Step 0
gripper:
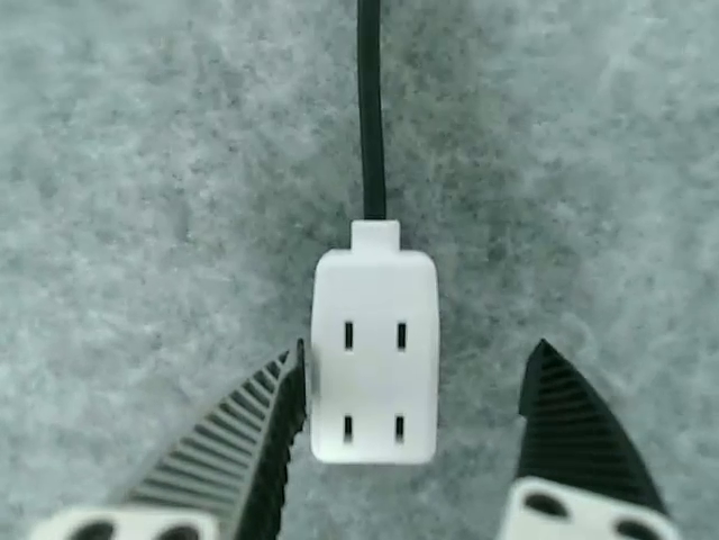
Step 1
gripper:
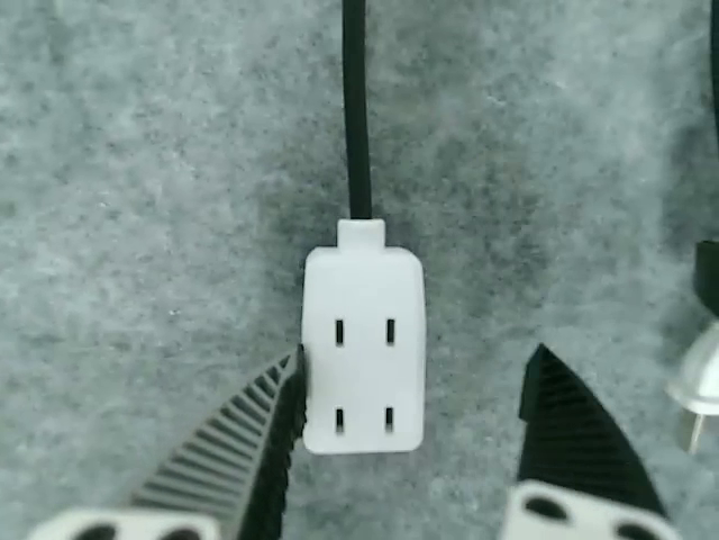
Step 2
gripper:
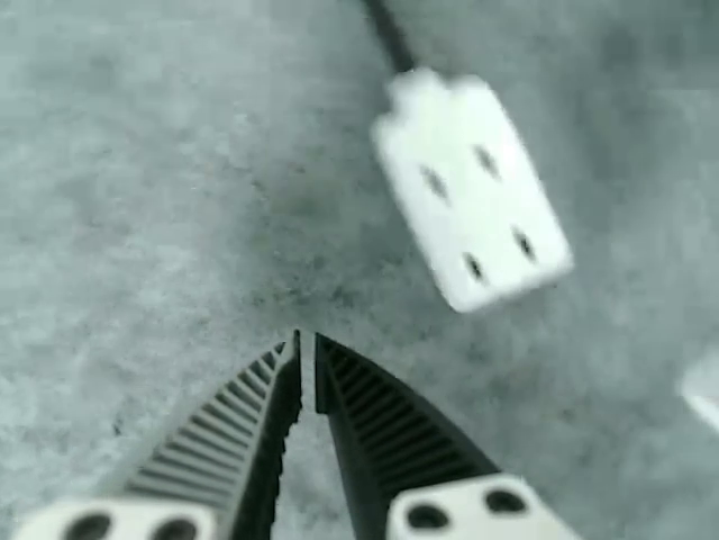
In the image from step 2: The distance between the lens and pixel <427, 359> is 14.0 centimeters.
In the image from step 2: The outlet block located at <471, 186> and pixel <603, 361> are 6.2 centimeters apart.
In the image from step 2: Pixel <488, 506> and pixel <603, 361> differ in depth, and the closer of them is pixel <488, 506>.
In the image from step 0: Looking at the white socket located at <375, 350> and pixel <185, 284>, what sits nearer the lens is the white socket located at <375, 350>.
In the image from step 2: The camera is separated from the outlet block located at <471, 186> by 11.8 centimeters.
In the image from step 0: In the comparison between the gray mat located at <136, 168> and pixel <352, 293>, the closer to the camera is pixel <352, 293>.
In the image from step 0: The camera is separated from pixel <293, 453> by 13.9 centimeters.
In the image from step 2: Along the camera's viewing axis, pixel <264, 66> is 13.9 centimeters out.
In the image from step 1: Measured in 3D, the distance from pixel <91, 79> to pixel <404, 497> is 13.9 centimeters.
